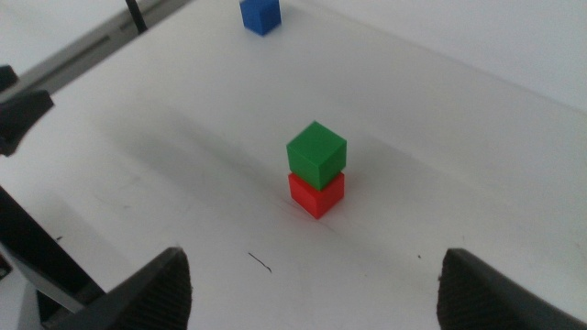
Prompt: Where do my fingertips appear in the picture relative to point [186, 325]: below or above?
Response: above

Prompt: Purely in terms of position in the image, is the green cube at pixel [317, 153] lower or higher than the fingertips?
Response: higher

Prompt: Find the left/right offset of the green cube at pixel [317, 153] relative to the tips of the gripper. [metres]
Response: right: 0.021m

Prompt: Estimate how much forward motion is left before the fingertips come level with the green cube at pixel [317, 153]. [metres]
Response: 0.333m

